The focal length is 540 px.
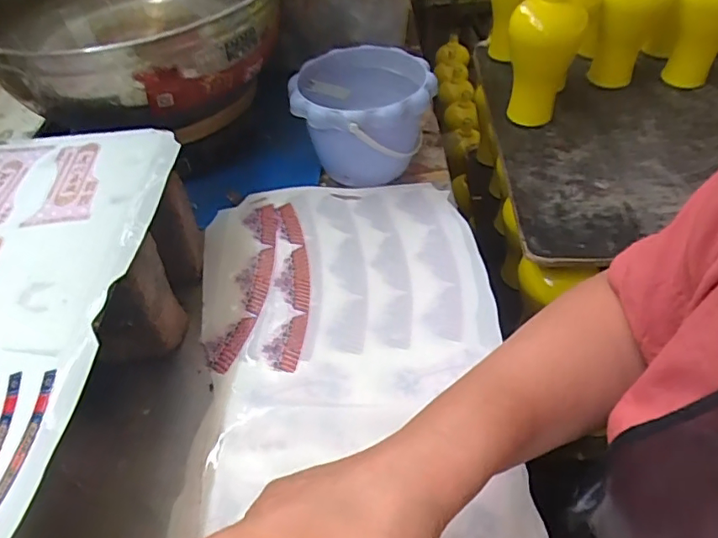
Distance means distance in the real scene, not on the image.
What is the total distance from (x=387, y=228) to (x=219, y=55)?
241mm

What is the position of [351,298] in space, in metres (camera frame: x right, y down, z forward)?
(-0.007, 0.029, 0.516)

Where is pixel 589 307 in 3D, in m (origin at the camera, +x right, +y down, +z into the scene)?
(0.153, 0.025, 0.356)

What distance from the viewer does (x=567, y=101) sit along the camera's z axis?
3.010 ft

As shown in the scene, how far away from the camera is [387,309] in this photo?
503mm

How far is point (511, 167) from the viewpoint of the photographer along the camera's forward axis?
2.576 ft

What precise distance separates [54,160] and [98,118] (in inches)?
2.94

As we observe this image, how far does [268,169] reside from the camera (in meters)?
0.678

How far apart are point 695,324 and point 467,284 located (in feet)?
0.901

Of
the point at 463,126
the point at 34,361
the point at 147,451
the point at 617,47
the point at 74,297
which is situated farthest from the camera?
the point at 463,126

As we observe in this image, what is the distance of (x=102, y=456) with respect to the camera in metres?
0.410

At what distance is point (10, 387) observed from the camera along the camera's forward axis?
12.39 inches

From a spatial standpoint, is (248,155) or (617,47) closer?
(248,155)

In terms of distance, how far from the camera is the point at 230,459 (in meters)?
0.406

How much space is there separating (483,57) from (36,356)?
99.3 centimetres

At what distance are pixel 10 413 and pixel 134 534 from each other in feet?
0.420

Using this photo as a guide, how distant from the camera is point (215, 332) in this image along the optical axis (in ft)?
1.617

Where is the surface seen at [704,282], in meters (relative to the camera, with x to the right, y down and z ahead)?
(0.158, 0.006, 0.245)

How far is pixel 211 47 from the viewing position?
0.519 metres

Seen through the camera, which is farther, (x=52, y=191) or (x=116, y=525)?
(x=52, y=191)

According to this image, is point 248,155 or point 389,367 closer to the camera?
point 389,367

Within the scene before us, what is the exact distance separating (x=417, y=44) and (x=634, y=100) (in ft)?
1.279

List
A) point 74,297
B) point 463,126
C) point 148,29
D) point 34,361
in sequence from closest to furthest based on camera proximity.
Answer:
1. point 34,361
2. point 74,297
3. point 148,29
4. point 463,126
